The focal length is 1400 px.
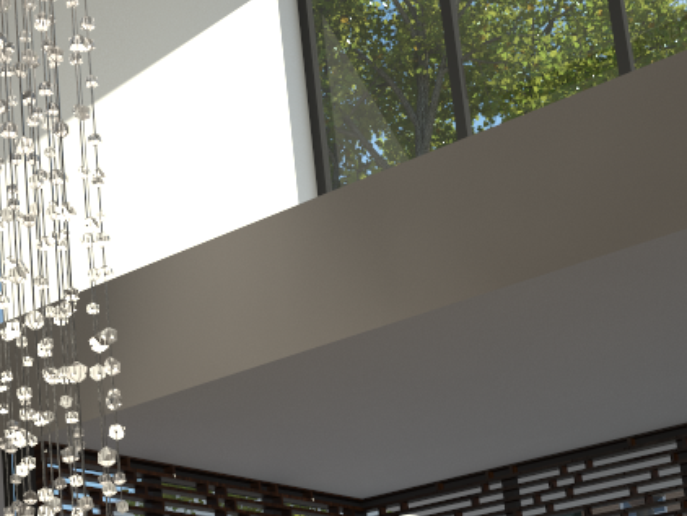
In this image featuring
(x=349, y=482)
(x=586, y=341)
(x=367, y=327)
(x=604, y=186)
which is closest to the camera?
(x=604, y=186)

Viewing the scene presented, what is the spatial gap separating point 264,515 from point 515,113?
2.36 meters

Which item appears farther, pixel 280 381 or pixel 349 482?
pixel 349 482

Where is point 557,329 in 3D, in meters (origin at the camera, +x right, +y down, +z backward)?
(0.70, 0.24, -4.67)

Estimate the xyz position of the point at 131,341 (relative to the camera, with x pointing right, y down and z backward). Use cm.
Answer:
(-77, 30, -505)

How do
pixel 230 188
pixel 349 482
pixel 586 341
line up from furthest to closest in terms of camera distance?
1. pixel 230 188
2. pixel 349 482
3. pixel 586 341

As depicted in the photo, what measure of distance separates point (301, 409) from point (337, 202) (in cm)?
97

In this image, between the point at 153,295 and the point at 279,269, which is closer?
the point at 279,269

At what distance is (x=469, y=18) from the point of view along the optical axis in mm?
7444

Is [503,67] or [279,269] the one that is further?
[503,67]

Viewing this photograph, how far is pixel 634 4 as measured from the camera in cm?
692

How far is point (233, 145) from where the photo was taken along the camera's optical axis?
7.18 meters

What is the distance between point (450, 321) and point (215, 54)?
3.22 metres

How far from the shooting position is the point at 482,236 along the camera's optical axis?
430 centimetres

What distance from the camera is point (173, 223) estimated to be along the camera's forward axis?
6.58 meters

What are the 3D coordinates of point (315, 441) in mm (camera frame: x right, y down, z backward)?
(-117, 760, -5769)

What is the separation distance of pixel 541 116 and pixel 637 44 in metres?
2.73

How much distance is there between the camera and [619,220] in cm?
406

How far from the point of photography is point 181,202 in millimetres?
6675

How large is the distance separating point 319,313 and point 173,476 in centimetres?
160

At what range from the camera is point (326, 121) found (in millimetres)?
7834

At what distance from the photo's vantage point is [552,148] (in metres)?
4.24

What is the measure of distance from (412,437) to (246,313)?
1382mm
